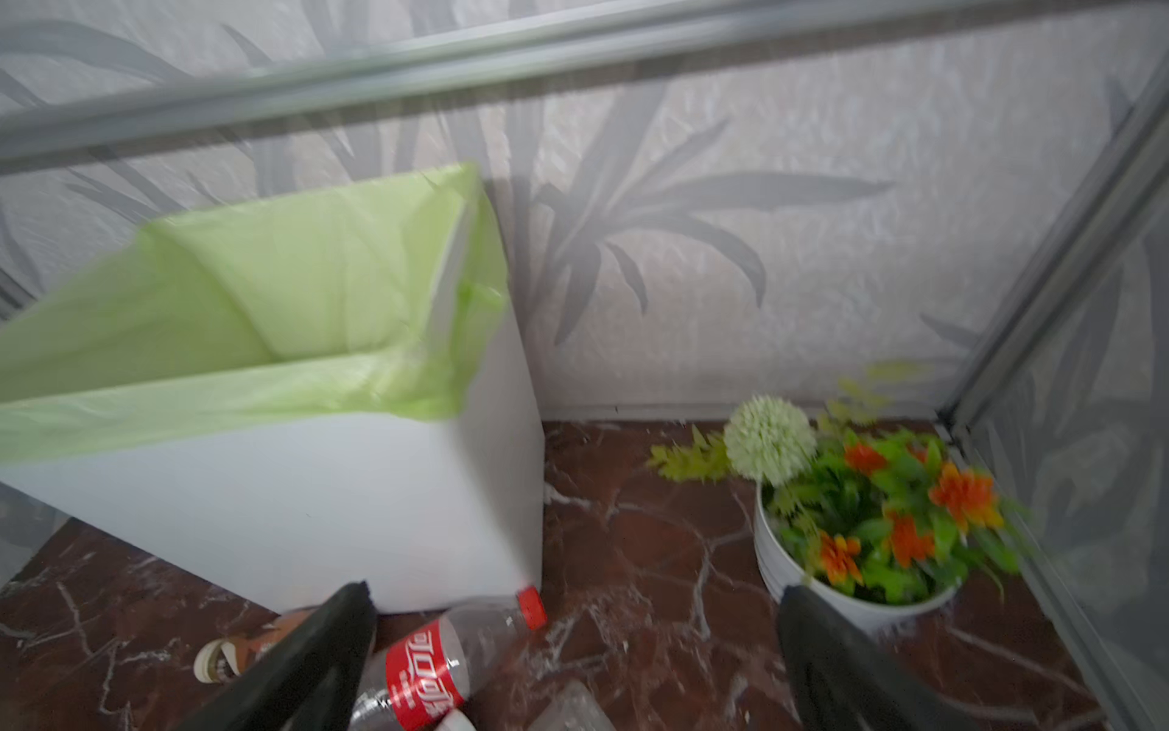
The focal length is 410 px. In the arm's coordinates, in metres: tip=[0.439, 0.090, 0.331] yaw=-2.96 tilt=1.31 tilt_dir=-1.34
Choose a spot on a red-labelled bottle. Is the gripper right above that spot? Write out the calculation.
Red-labelled bottle: pixel (430, 670)
Going straight down, the gripper lands: below the picture
Gap right in the picture ~ -0.152 m
Gap up in the picture ~ 0.056 m
Picture right, in the arm's axes = (cos(yaw), sin(yaw)) = (cos(-2.96), sin(-2.96)) = (-0.984, -0.181)
Picture up, in the arm's axes = (-sin(yaw), cos(yaw)) = (0.181, -0.984)
Move = gap right * picture right + gap up * picture up = -0.152 * (-0.984, -0.181) + 0.056 * (0.181, -0.984) = (0.160, -0.028) m
New position = tip + move = (0.439, 0.090) + (0.160, -0.028) = (0.599, 0.062) m
Distance to move = sqrt(0.160**2 + (-0.028)**2) = 0.162 m
Lined up (within 0.02 m)? 0.162 >= 0.02, so no
